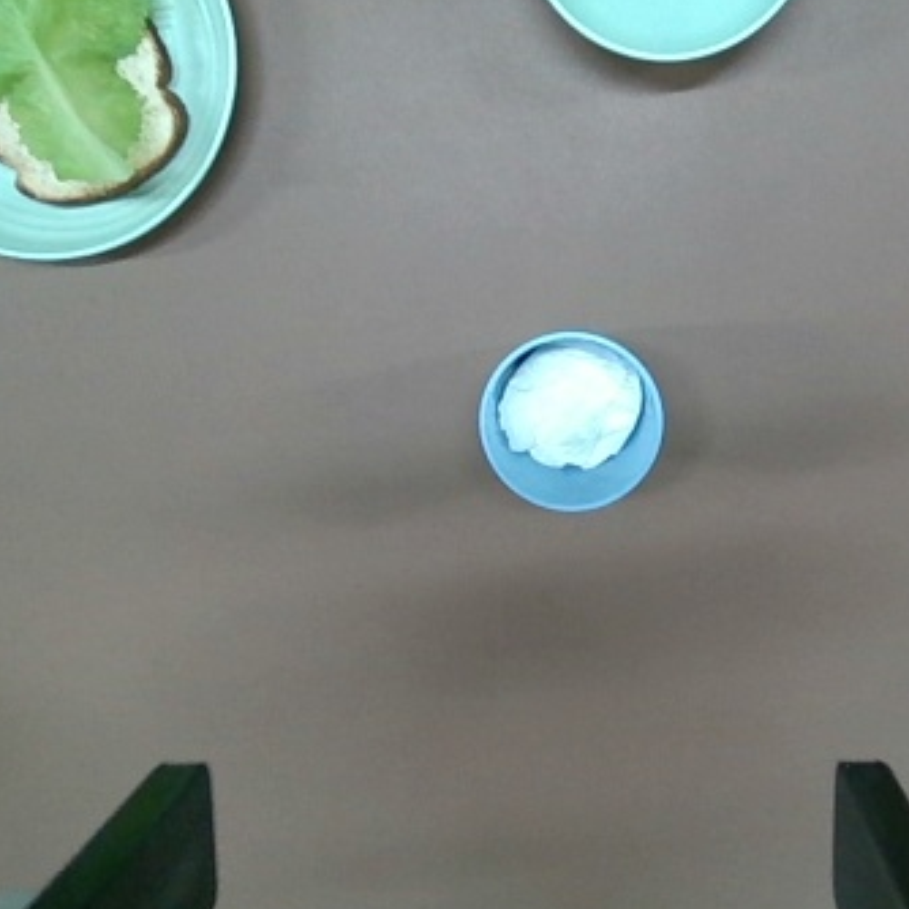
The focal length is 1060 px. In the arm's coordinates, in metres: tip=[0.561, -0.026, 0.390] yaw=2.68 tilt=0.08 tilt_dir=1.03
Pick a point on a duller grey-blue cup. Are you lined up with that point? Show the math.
Duller grey-blue cup: at (570, 420)
Where the gripper would land: (578, 383)
Error right in the image ≈ -0.005 m
Error up in the image ≈ -0.018 m
Image right, in the arm's axes = (cos(yaw), sin(yaw)) = (cos(2.68), sin(2.68)) = (-0.895, 0.445)
Image up, in the arm's axes = (-sin(yaw), cos(yaw)) = (-0.445, -0.895)
Move = error right × image right + error up × image up = -0.005 × (-0.895, 0.445) + (-0.018) × (-0.445, -0.895) = (0.012, 0.014) m
New position = tip + move = (0.561, -0.026) + (0.012, 0.014) = (0.573, -0.012) m
Length of the move = √(0.012² + 0.014²) = 0.018 m
Lined up (within 0.02 m)? 0.018 < 0.02, so yes
